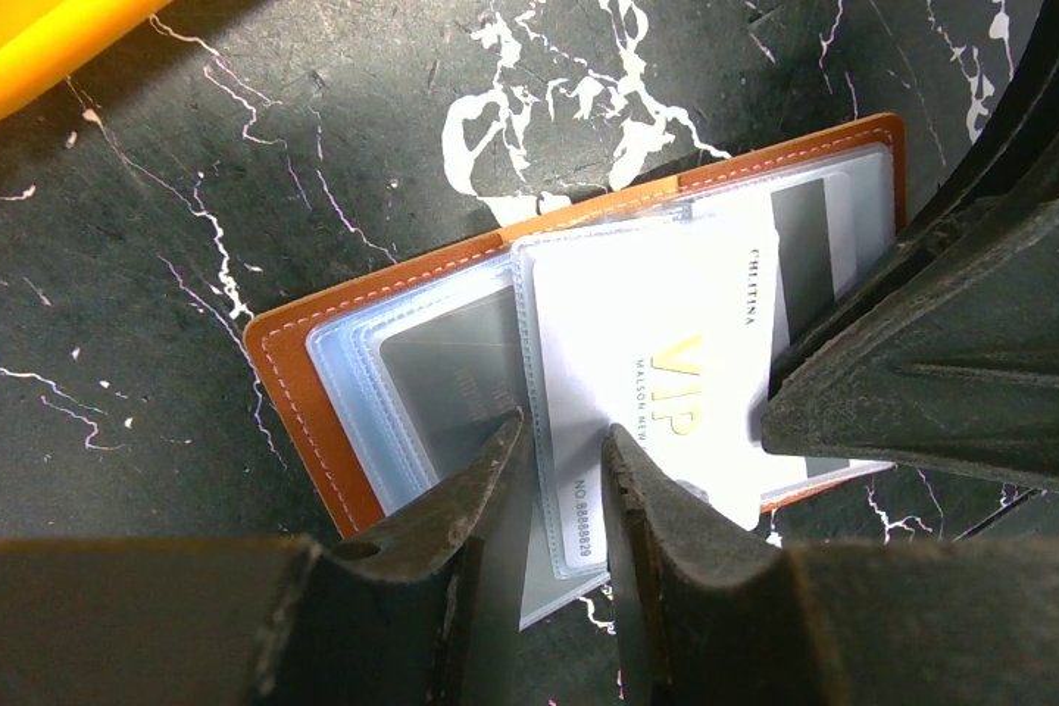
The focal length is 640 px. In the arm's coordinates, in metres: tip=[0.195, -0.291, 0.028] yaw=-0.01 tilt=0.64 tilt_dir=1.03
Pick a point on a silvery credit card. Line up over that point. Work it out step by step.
Silvery credit card: pixel (646, 293)
Where the gripper would land: (561, 433)
Gap right in the picture ≈ 0.019 m
Gap up in the picture ≈ 0.033 m
Picture right, in the arm's axes = (cos(yaw), sin(yaw)) = (cos(-0.01), sin(-0.01)) = (1.000, -0.010)
Picture up, in the arm's axes = (-sin(yaw), cos(yaw)) = (0.010, 1.000)
Move = gap right * picture right + gap up * picture up = 0.019 * (1.000, -0.010) + 0.033 * (0.010, 1.000) = (0.019, 0.033) m
Goal = tip + move = (0.195, -0.291) + (0.019, 0.033) = (0.214, -0.258) m
Length of the move = sqrt(0.019^2 + 0.033^2) = 0.038 m
Lined up before the move (within 0.02 m)? 0.038 >= 0.02, so no
